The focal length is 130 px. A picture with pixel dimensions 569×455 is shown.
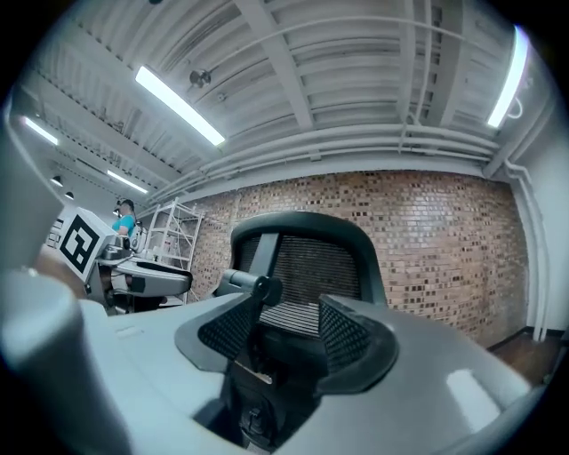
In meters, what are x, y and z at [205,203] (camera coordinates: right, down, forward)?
(-1.628, -0.483, 2.508)

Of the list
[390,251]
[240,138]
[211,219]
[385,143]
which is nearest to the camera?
[390,251]

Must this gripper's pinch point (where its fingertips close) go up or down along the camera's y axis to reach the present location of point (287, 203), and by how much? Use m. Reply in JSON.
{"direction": "up", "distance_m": 0.352}

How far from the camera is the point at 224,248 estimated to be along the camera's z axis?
6.317 ft

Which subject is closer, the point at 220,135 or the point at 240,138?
the point at 220,135

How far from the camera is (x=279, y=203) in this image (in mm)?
1805

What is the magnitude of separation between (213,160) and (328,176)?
193.4 centimetres

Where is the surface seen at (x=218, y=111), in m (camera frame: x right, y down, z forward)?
(-0.916, -1.581, 1.394)

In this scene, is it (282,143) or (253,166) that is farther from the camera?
(253,166)

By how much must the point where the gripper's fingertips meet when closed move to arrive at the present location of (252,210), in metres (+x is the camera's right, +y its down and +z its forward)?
(-0.468, -0.295, 1.840)

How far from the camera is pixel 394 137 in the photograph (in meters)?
1.09

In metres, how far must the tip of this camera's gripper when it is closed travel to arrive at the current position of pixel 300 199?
1.67

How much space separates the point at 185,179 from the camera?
2290mm

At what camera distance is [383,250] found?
1.18 meters

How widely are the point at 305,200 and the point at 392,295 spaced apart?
1434 mm

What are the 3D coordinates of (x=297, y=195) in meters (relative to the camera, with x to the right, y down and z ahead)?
(0.164, -0.419, 1.754)

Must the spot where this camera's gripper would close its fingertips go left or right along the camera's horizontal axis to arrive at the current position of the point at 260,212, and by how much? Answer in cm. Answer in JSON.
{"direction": "left", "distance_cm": 34.8}

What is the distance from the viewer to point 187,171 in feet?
8.66

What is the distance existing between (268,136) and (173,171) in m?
2.55

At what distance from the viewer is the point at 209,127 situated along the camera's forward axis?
3.735 ft

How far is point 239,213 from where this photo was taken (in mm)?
2028

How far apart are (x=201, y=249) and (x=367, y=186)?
271.2 cm

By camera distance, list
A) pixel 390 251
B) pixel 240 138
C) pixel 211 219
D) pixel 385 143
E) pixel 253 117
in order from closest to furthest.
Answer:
1. pixel 390 251
2. pixel 385 143
3. pixel 253 117
4. pixel 240 138
5. pixel 211 219

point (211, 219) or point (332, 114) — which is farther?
point (211, 219)

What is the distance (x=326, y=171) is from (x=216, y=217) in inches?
76.54

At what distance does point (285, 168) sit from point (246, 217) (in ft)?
3.14

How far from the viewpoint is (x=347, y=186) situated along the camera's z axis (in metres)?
1.54
